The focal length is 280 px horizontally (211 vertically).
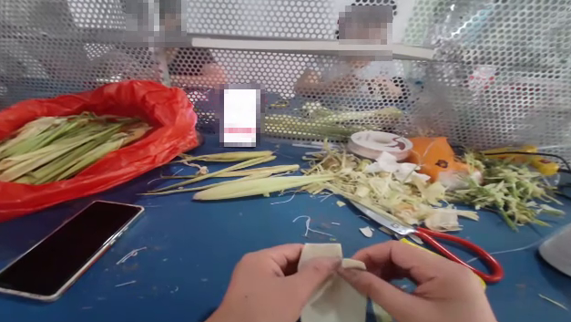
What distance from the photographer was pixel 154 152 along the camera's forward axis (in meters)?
0.377

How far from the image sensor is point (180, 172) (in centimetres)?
49.3

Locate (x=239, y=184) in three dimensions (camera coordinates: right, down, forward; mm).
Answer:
(-73, 49, 430)

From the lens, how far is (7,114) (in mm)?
403

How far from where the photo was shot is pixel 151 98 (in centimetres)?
46.7

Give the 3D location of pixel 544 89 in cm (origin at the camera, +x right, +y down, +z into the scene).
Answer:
(44.8, -16.1, 54.5)

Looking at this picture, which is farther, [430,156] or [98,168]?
[430,156]

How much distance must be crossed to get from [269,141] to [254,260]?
467mm

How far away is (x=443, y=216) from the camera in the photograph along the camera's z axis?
400mm

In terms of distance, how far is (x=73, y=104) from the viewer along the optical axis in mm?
494

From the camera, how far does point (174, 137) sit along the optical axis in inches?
15.97

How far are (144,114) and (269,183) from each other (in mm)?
286

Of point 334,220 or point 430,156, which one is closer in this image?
point 334,220

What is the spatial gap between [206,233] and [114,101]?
39.2 cm

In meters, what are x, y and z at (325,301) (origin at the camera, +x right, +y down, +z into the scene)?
(0.032, 0.150, 0.216)

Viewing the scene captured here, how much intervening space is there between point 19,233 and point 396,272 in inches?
17.19

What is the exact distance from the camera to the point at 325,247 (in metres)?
0.235

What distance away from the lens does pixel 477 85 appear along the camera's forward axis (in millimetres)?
546

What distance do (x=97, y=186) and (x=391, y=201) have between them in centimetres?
39.9

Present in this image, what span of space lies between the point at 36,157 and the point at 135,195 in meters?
0.146
